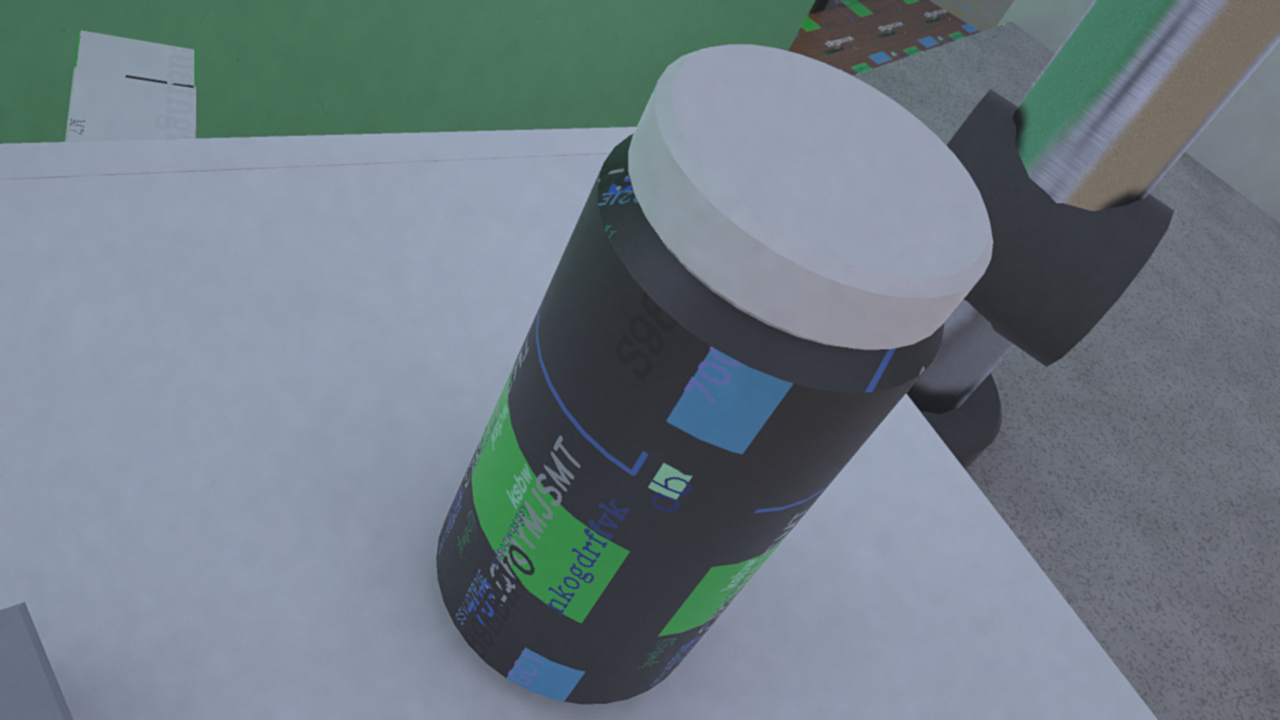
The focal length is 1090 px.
camera to the point at (x=81, y=629) distance pls Roughly 21.0 centimetres
camera to the jar seen at (x=703, y=365) distance pls Roughly 16.1 centimetres
camera to the point at (x=937, y=364) distance pls Roughly 62.2 centimetres
